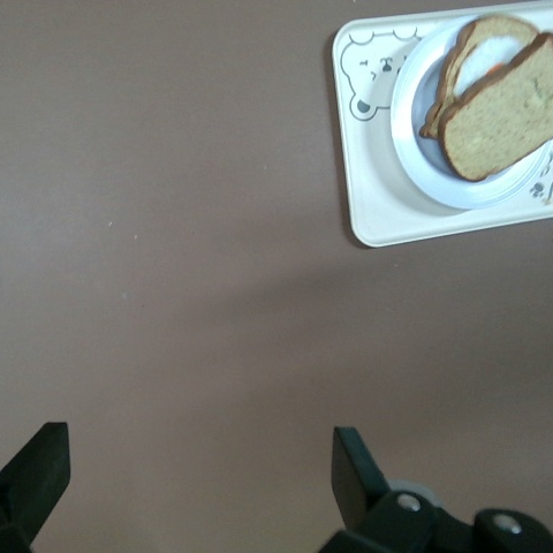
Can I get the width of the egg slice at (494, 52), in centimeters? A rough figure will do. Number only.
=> 3
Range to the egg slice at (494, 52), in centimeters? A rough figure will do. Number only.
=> 51
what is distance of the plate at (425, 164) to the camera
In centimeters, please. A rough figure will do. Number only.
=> 55
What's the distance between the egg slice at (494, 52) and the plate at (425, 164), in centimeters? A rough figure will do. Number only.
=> 14
